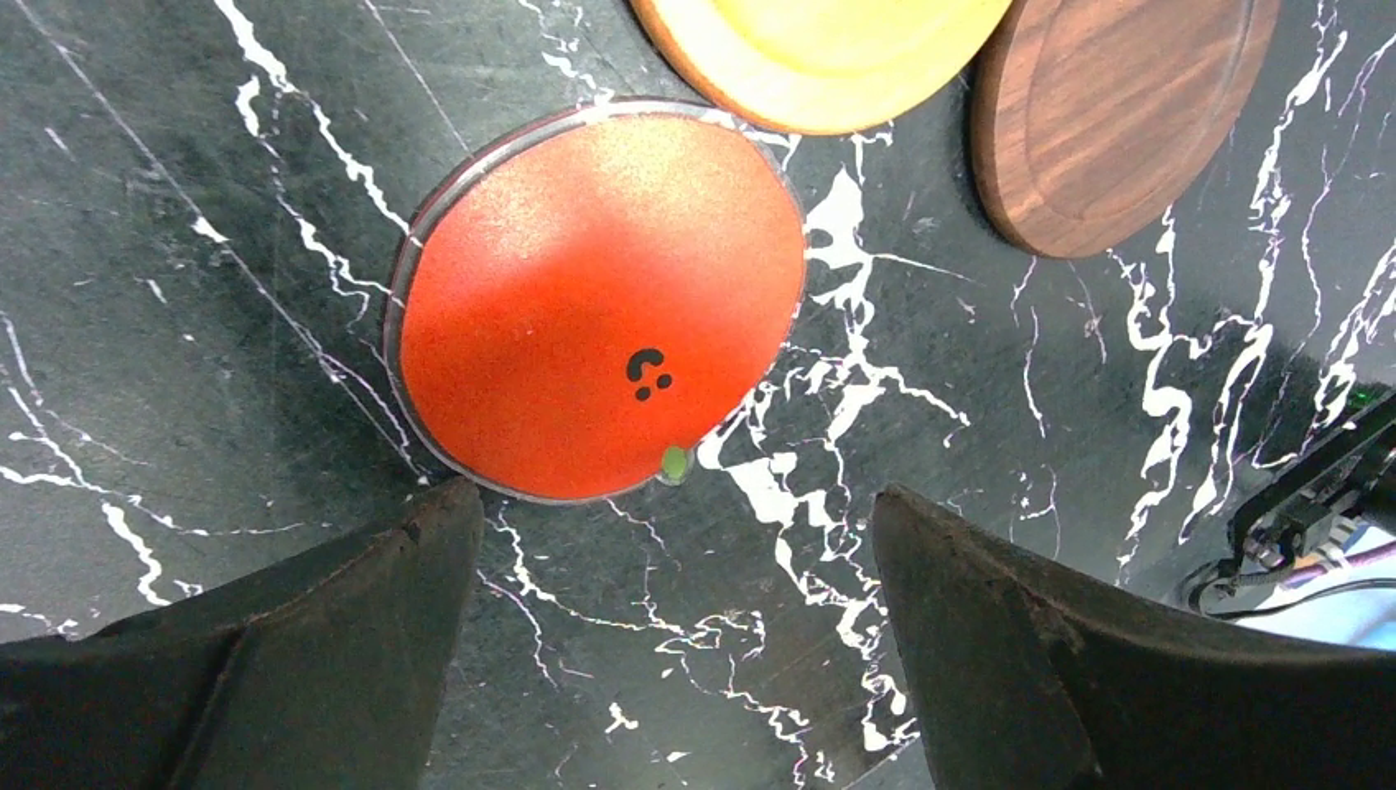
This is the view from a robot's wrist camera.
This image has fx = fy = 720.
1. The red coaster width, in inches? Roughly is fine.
3 inches
